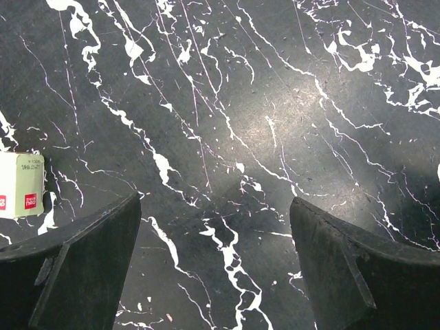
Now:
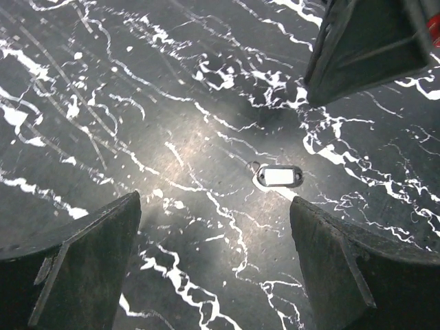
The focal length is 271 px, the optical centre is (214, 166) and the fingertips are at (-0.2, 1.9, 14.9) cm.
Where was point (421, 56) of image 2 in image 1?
out of view
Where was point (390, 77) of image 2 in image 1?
out of view
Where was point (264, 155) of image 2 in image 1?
[376, 166]
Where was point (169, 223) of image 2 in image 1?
[241, 201]
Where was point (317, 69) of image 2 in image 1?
out of view
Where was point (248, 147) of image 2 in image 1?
[360, 150]
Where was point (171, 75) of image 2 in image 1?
[299, 39]
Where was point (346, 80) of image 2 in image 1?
out of view
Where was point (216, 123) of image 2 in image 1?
[332, 111]
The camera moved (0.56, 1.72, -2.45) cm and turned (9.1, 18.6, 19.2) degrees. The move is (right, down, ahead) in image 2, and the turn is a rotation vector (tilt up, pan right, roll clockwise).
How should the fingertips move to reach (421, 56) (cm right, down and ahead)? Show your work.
In image 1: out of view, so can't triangulate
Depth ≈ 15.9 cm
Right of the camera ≈ 12.3 cm
Down from the camera ≈ -6.6 cm
From the fingertips = (right, down, depth) - fingertips = (12.3, -6.6, 15.9) - (-0.2, 1.9, 14.9) = (12.5, -8.5, 1.0) cm
Between the fingers? no
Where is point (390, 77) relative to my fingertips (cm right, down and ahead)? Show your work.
In image 1: out of view, so can't triangulate
Depth ≈ 17.2 cm
Right of the camera ≈ 11.3 cm
Down from the camera ≈ -5.8 cm
From the fingertips = (right, down, depth) - fingertips = (11.3, -5.8, 17.2) - (-0.2, 1.9, 14.9) = (11.5, -7.7, 2.3) cm
Between the fingers? no
